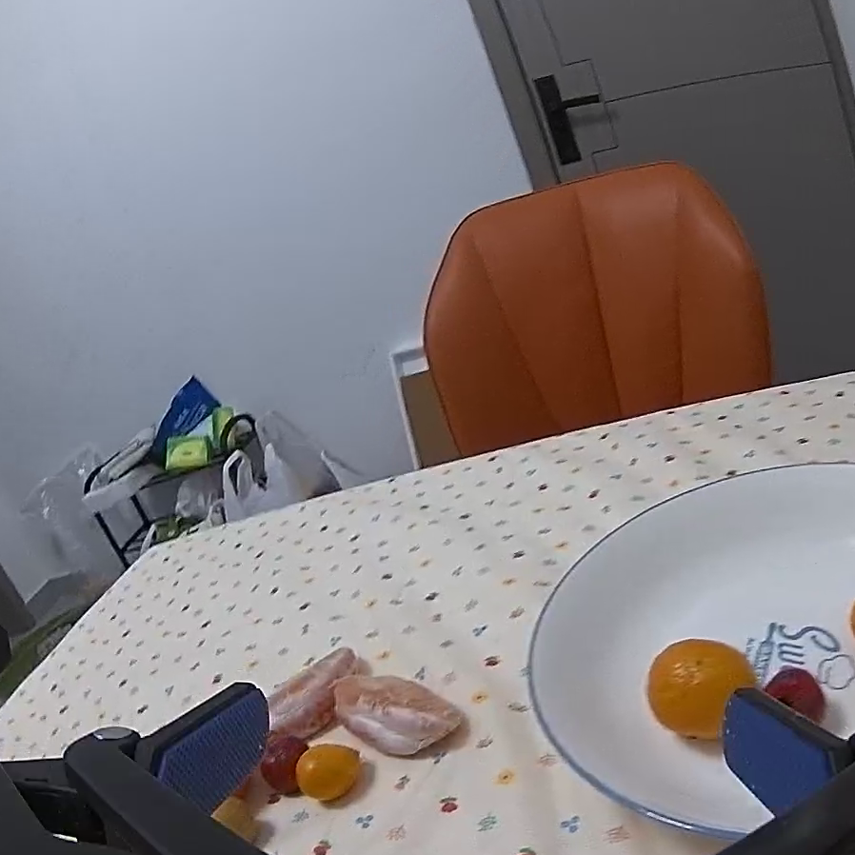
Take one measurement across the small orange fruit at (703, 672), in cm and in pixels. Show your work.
True span: about 3.5 cm
Opposite edges: (666, 726), (724, 643)
Span in the image = sqrt((724 - 666)^2 + (726 - 643)^2) = 101 px
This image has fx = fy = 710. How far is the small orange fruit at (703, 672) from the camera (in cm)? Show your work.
Depth = focal length * true span / span in the image = 710 * 3.5 / 101 = 24.6 cm
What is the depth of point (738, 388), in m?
0.87
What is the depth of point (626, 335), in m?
0.97
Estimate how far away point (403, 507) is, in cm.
52.6
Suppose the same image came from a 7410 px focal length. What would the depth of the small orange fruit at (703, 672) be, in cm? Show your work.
Depth = focal length * true span / span in the image = 7410 * 3.5 / 101 = 256.8 cm
